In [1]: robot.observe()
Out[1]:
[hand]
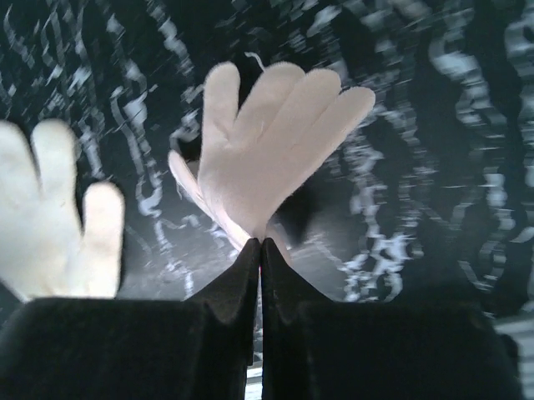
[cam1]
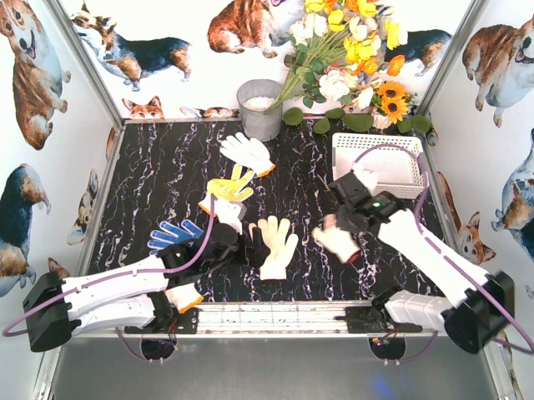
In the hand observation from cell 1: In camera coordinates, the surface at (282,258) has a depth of 11cm.
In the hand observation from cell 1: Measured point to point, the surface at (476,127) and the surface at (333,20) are 14cm apart.
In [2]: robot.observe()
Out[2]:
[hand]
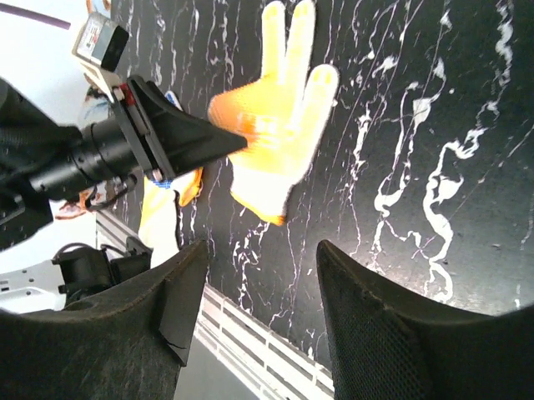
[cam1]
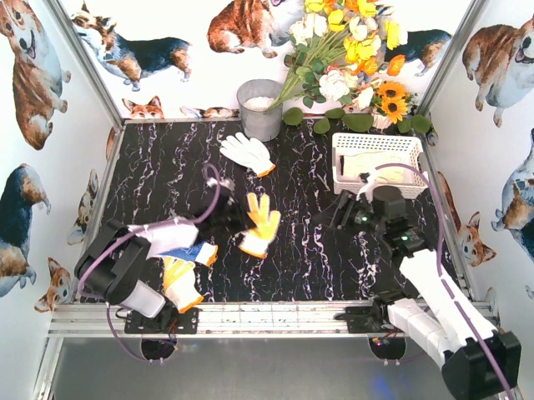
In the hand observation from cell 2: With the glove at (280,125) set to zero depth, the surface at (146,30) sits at 23cm.
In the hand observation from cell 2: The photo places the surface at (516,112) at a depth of 20cm.
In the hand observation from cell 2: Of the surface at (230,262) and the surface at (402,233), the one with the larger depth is the surface at (230,262).
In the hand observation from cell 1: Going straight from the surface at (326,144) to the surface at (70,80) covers 21cm.
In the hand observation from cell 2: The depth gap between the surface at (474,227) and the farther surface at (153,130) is 7cm.
